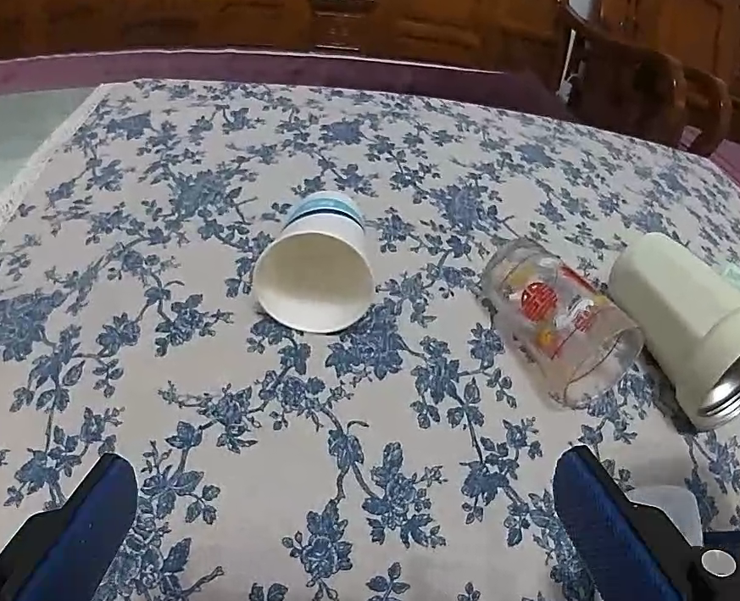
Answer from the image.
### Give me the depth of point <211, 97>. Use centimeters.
Approximately 59.6cm

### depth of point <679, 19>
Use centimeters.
Approximately 119.9cm

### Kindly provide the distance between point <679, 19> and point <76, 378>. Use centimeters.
Approximately 169.9cm

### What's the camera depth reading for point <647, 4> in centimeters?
Approximately 118.3cm

